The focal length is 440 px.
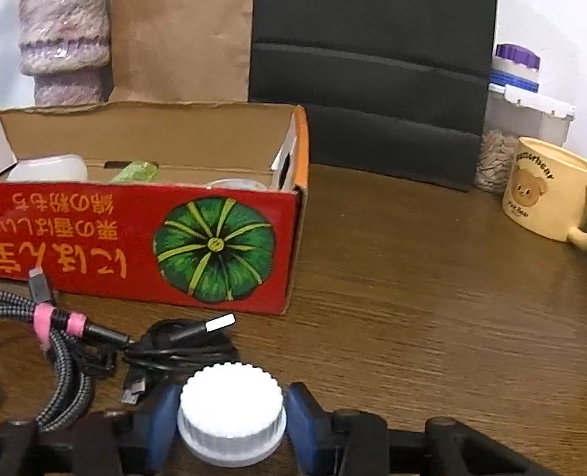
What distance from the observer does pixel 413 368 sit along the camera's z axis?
0.685 feet

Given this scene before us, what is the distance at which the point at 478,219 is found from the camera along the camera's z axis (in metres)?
0.400

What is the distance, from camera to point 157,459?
3.50 inches

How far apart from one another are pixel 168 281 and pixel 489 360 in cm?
18.0

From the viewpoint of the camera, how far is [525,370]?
214mm

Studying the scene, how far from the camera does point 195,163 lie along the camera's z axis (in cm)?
43.0

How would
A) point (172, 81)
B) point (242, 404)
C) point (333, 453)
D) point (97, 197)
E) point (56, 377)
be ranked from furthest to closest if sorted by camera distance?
point (172, 81) → point (97, 197) → point (56, 377) → point (242, 404) → point (333, 453)

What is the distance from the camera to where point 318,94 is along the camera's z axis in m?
0.463

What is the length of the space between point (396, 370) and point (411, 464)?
0.397 feet

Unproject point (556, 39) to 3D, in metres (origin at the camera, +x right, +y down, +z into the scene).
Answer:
(0.362, -0.275, 0.472)

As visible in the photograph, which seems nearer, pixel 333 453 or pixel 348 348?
pixel 333 453

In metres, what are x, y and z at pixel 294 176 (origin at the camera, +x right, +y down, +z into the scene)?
(0.001, -0.031, 0.220)

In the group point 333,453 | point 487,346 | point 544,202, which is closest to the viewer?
point 333,453

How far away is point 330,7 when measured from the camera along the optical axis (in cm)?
42.3

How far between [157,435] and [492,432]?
15.6 cm

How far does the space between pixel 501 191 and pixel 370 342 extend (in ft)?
1.126

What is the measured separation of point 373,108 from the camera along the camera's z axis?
45.7cm

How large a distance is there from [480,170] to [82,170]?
0.413 metres

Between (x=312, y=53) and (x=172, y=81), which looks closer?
(x=312, y=53)

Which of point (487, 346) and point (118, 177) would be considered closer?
point (487, 346)

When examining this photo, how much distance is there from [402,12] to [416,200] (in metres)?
0.199

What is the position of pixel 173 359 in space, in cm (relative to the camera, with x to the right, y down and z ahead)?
(-4.9, 5.0, 17.2)

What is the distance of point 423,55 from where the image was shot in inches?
16.62
